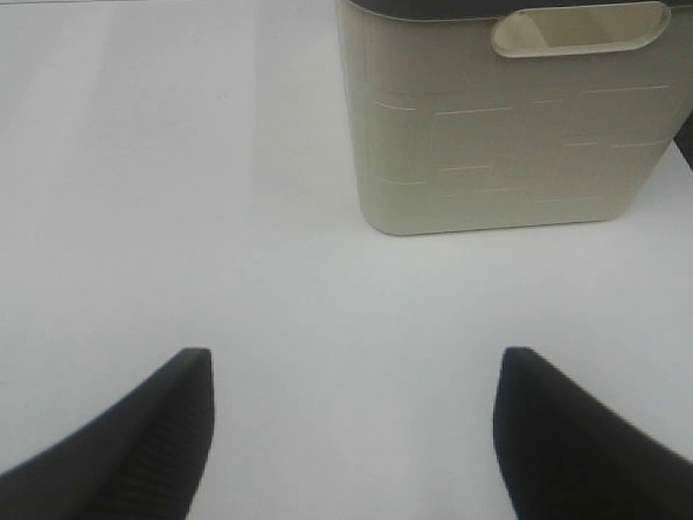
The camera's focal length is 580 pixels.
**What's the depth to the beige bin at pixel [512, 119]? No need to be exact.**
Around 14 inches.

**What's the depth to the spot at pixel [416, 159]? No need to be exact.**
Around 15 inches.

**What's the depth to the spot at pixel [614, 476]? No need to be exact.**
Around 3 inches.

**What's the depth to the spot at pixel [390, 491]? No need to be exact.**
Around 14 inches.

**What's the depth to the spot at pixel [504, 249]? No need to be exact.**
Around 18 inches.

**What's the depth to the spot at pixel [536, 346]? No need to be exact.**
Around 16 inches.

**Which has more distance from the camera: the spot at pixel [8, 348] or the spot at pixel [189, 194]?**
The spot at pixel [189, 194] is the farther one.

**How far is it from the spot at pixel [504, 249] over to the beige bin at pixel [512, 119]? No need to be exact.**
My estimate is 5 inches.

